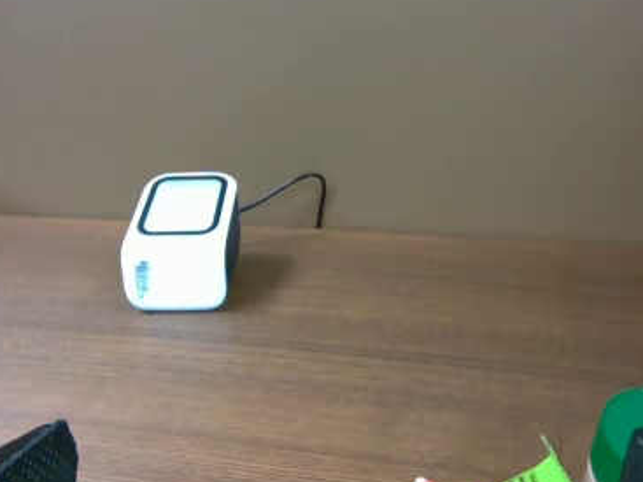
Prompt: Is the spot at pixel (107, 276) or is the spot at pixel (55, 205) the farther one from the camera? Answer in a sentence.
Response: The spot at pixel (55, 205) sits farther back.

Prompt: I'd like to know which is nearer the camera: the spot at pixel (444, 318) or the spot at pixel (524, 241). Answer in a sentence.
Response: Pretty sure it's the spot at pixel (444, 318).

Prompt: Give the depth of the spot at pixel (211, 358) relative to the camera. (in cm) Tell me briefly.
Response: Around 43.9 cm.

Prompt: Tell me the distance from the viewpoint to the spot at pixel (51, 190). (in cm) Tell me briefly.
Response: 71.2 cm, roughly.

